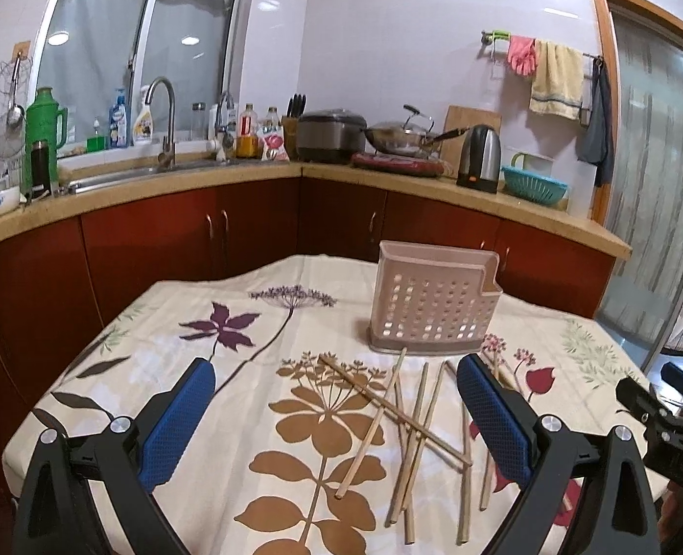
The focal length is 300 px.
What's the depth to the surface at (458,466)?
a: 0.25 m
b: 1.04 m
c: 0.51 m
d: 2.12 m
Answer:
a
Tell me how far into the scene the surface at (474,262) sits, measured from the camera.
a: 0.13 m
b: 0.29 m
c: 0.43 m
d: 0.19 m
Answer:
c
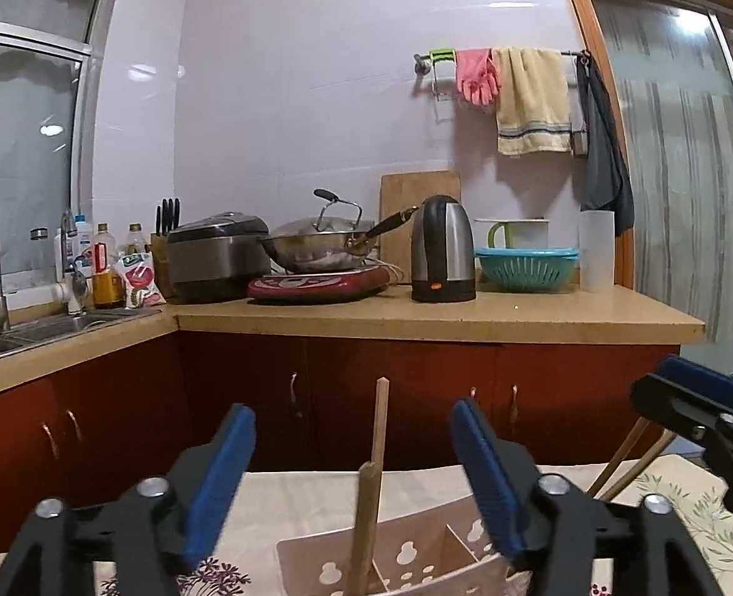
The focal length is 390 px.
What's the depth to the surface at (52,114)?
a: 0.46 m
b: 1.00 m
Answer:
b
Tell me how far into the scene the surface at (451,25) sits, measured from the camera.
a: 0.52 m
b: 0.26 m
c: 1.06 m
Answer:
c
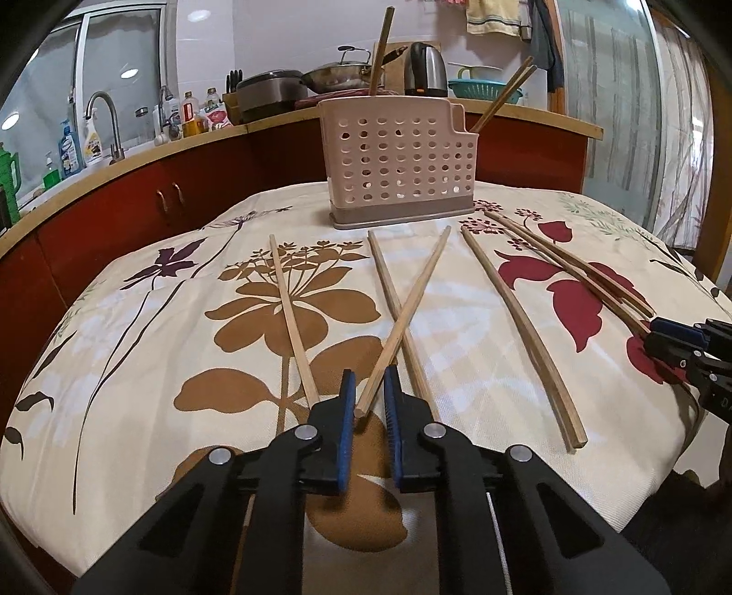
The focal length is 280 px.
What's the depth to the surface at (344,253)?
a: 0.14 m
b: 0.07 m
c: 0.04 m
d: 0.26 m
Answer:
d
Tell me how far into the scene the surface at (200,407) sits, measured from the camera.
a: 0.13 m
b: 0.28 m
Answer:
a
